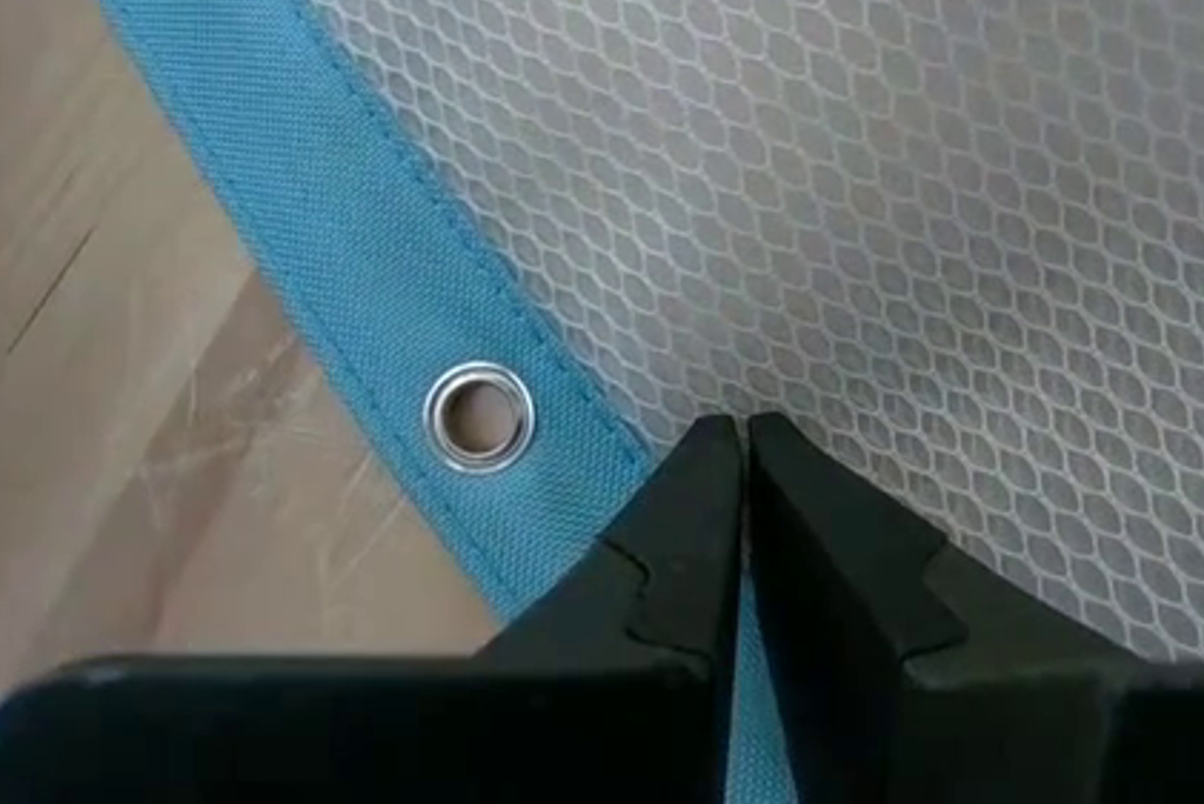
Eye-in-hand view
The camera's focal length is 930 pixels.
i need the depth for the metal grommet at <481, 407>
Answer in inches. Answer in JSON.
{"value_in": 4.5}

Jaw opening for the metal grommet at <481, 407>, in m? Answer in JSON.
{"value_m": 0.013}

